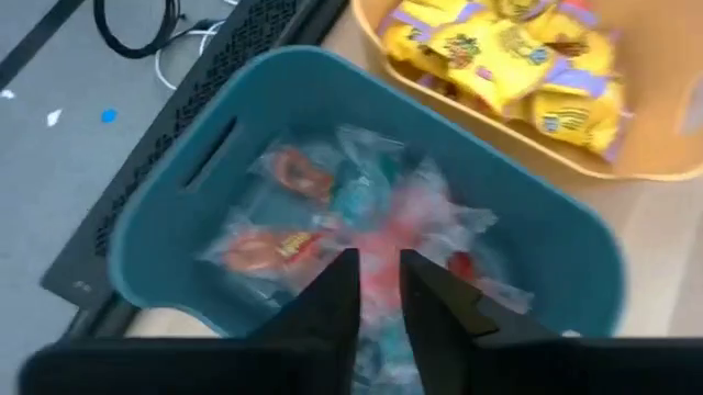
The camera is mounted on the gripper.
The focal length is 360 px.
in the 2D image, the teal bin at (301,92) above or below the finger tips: Above.
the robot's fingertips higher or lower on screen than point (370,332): Higher.
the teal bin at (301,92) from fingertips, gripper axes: 3.9 centimetres left / 4.5 centimetres up / 10.3 centimetres forward.
